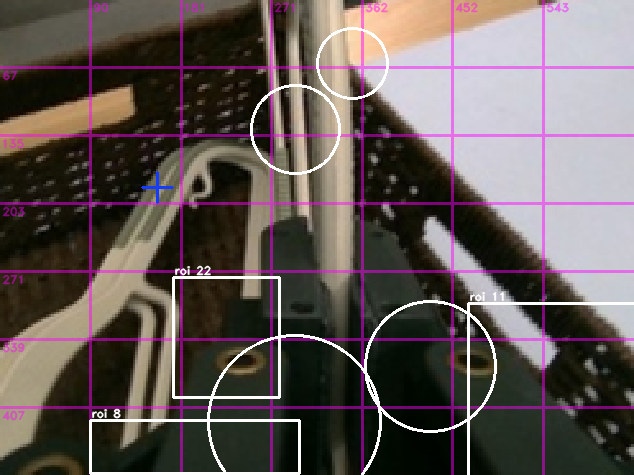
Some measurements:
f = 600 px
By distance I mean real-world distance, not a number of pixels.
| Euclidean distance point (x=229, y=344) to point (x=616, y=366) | 17.2 cm. |
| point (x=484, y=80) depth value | 49.2 cm. |
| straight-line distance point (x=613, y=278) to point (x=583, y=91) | 18.5 cm. |
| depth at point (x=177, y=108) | 33.5 cm. |
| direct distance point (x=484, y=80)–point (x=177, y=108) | 27.0 cm. |
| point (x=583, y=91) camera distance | 49.6 cm. |
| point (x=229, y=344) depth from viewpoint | 7.5 cm. |
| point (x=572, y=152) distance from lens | 45.0 cm. |
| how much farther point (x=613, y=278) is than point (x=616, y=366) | 17.8 cm. |
